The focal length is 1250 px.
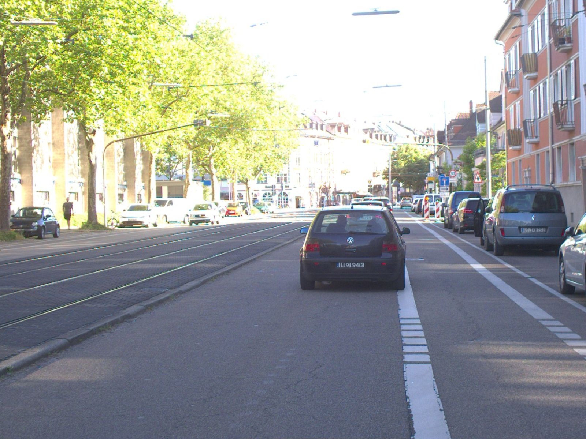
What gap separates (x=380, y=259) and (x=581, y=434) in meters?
11.2

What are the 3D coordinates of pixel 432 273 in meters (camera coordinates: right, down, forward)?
(2.76, 1.07, 24.74)

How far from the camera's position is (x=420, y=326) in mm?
14877

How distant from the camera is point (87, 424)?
337 inches

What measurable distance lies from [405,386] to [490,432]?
2070mm

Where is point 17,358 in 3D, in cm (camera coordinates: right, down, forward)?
(-247, 124, 1129)

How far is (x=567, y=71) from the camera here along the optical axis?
52803 millimetres

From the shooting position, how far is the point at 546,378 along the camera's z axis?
34.8 feet

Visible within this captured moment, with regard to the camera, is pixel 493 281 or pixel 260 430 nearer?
pixel 260 430

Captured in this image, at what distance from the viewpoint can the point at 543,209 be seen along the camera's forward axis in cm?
3111

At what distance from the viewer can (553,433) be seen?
8137 millimetres

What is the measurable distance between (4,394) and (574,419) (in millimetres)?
4403

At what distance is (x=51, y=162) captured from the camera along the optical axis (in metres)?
77.8

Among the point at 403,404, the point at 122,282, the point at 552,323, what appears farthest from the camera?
the point at 122,282

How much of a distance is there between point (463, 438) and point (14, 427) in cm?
299

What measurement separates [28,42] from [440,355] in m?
38.4

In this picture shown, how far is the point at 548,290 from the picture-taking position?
66.9 feet

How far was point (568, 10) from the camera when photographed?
52.4 meters

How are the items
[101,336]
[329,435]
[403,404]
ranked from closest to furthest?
[329,435] < [403,404] < [101,336]

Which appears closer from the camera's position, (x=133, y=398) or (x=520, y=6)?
(x=133, y=398)

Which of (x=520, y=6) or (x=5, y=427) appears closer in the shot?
(x=5, y=427)

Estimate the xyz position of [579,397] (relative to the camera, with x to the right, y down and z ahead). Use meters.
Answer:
(2.21, 1.37, 9.68)

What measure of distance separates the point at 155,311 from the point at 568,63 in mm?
39083
